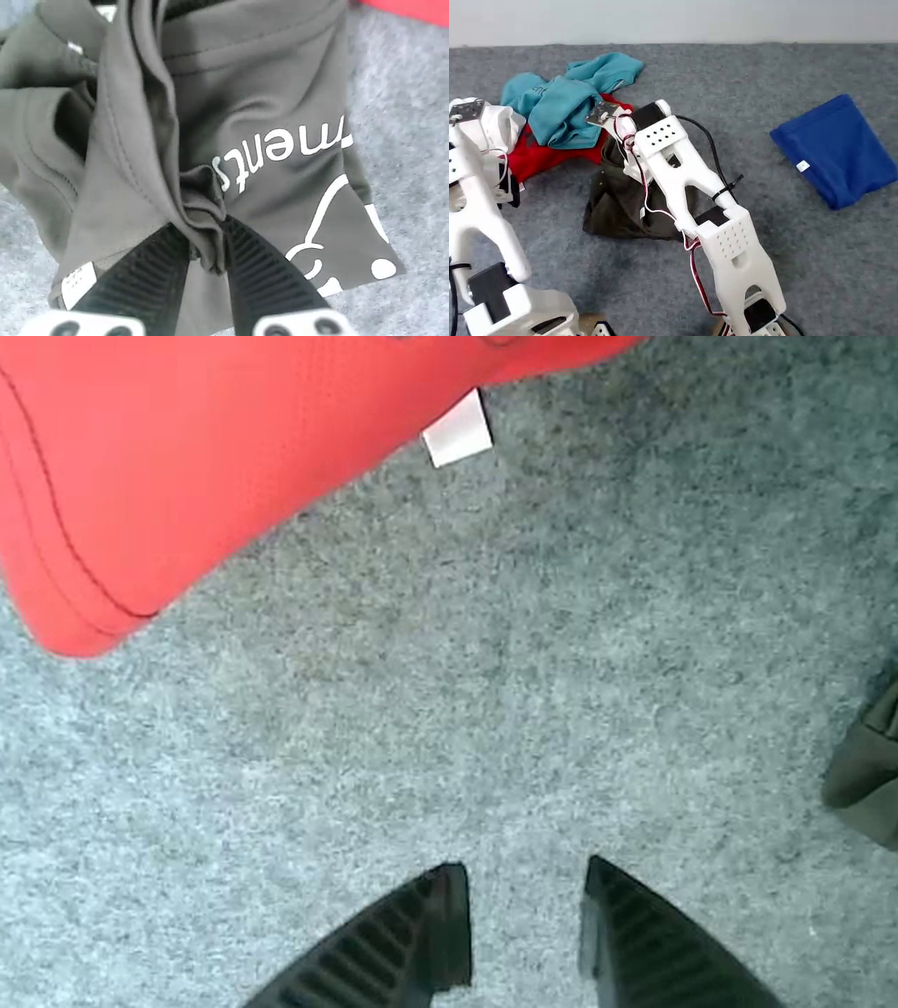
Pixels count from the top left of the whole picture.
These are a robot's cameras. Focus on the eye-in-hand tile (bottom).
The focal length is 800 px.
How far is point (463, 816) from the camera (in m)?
0.215
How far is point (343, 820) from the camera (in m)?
0.215
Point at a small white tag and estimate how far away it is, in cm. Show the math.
Pixel: (456, 429)
Edge pixels: (423, 441), (486, 417)
Size in the image = sqrt((486 - 423)^2 + (441 - 417)^2) = 67 px
Real size: about 1.5 cm
Distance from the camera = focal length * real size / size in the image = 800 * 1.5 / 67 = 17.9 cm
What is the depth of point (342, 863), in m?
0.220
